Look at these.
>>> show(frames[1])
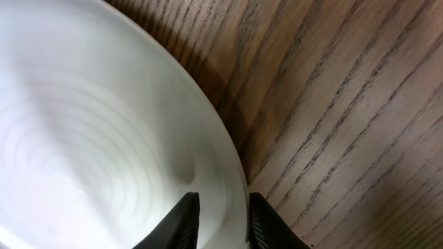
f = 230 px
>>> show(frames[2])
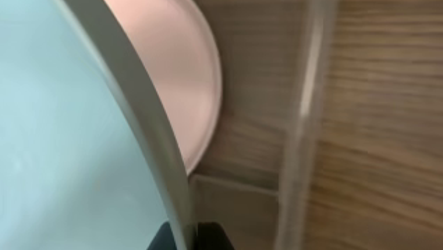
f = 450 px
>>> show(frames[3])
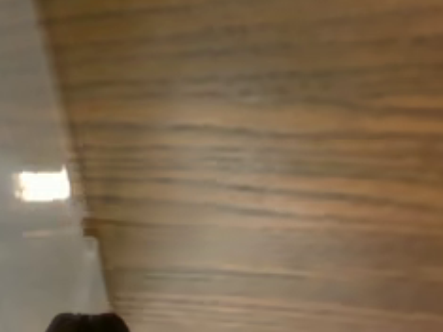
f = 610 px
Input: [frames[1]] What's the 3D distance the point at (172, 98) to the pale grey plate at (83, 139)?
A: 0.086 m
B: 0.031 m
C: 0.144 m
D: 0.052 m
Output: D
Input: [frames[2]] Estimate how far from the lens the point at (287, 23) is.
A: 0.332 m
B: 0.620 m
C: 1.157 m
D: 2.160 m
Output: A
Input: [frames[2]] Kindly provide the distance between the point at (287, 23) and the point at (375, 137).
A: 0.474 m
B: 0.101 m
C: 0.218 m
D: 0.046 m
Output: B
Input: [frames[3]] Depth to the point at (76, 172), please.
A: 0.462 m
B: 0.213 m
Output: B
